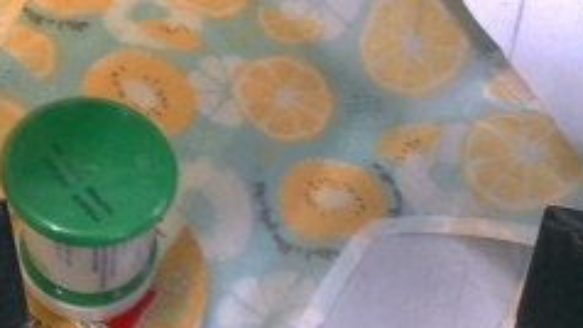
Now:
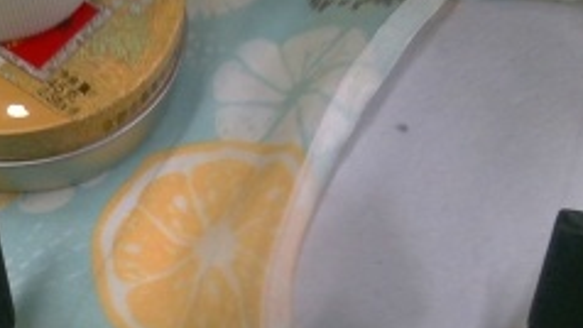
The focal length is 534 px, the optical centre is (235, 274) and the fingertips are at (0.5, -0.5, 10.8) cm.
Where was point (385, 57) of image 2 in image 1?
[327, 299]
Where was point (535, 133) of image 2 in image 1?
out of view
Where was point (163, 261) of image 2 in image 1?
out of view
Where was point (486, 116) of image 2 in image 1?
[392, 321]
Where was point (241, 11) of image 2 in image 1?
[234, 257]
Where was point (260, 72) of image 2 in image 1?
[248, 302]
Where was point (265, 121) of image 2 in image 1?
out of view
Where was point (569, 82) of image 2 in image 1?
[445, 292]
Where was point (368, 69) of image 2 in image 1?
[317, 310]
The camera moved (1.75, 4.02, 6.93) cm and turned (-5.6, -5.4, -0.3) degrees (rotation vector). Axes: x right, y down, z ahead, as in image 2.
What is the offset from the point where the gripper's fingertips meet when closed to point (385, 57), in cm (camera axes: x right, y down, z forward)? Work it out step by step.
Match in image 1: (327, 299)
Lens distortion: small
Without the rotation = (327, 299) rotated by (5.6, 5.4, 0.3) degrees = (380, 247)
Parallax in y = 247 - 57 = 190 px
Pixels from centre = 247 - 274 = -27 px
Depth = (focal length · move down - pixels from centre · move ahead) / parallax = (534 · 4.02 - (-27) · 6.93) / 190 = (2146.68 - (-187.11)) / 190 = 2333.79 / 190 = 12.3 cm
Right of the camera = (x - centre x) · depth / focal length = (385 - 235) · 12.3 / 534 = 3.5 cm
Down from the camera = (y - centre y) · depth / focal length = (57 - 274) · 12.3 / 534 = -5.0 cm
From the fingertips = (right, down, depth) - fingertips = (3.5, -5.0, 12.3) - (0.5, -0.5, 10.8) = (3.0, -4.5, 1.5) cm
If I closed now, would that point be between the fingertips? no
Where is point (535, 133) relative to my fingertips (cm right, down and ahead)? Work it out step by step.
Match in image 1: out of view, so can't triangulate
Depth by eye ≈ 13.9 cm
Right of the camera = (x - centre x) · depth / focal length = (535 - 235) · 13.9 / 534 = 7.8 cm
Down from the camera = (y - centre y) · depth / focal length = (133 - 274) · 13.9 / 534 = -3.7 cm
From the fingertips = (right, down, depth) - fingertips = (7.8, -3.7, 13.9) - (0.5, -0.5, 10.8) = (7.3, -3.2, 3.1) cm
If I closed now, would that point be between the fingertips? no
